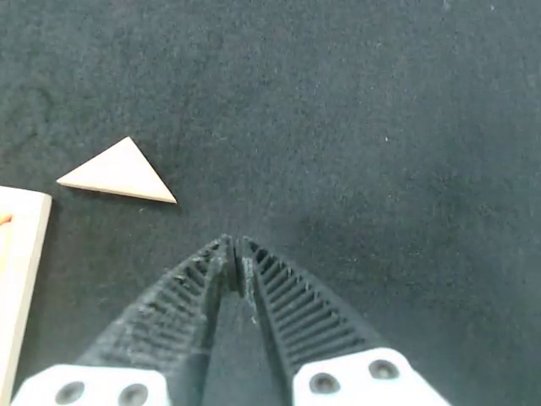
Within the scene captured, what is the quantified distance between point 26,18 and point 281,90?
12.3 centimetres

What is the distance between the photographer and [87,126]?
0.573ft

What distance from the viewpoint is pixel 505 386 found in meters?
0.179

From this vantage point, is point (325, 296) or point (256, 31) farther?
point (256, 31)

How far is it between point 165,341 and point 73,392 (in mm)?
20

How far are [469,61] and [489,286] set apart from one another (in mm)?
116

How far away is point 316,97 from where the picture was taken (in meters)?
0.190

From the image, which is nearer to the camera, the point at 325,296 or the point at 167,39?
the point at 325,296

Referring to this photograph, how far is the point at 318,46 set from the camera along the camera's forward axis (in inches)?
7.65

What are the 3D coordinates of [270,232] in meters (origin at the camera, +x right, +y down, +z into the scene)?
(0.002, 0.016, 0.177)

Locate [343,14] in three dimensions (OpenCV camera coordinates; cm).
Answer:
(4.0, -9.4, 19.8)

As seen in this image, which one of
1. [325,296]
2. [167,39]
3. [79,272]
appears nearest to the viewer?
[325,296]

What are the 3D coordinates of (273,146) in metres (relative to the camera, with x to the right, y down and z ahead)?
(0.004, -0.024, 0.184)

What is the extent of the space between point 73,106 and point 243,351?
133 mm

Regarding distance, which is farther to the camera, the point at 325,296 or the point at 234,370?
the point at 234,370

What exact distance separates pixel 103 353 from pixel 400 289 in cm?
13.8

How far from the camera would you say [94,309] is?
163 millimetres

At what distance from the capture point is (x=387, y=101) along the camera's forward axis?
194 millimetres

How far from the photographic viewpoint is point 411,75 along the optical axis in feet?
0.649

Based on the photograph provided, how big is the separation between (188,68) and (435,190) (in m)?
0.134

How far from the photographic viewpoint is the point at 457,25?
0.205 meters

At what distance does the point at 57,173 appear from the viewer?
17.0cm

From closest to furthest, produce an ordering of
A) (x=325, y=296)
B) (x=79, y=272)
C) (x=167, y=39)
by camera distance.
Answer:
(x=325, y=296), (x=79, y=272), (x=167, y=39)
